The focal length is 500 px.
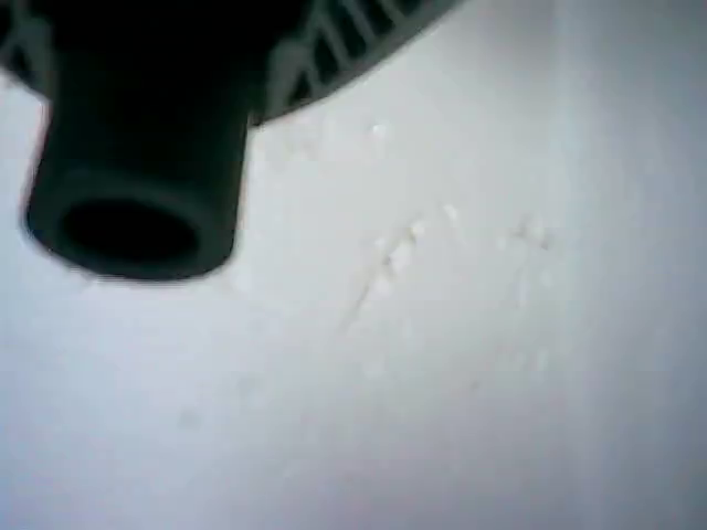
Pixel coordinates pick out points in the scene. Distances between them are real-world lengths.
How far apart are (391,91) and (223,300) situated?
12.4 cm

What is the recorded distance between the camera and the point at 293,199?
23.1 cm

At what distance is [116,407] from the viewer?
239 mm

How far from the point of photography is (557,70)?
0.766 feet

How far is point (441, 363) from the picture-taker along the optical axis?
0.251m

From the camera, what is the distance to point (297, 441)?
0.250 metres

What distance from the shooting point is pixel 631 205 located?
24.7 cm

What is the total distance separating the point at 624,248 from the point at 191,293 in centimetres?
21.2

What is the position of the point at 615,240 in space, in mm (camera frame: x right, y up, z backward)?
(133, 8, -249)

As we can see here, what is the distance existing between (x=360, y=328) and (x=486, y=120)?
0.376ft

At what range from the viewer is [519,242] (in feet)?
0.802

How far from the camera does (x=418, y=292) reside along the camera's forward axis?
9.61 inches

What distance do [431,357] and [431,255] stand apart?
51 millimetres

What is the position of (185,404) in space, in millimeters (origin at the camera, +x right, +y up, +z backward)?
(-78, -71, -242)

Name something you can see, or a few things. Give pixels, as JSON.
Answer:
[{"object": "black sleeve", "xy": [139, 166]}]
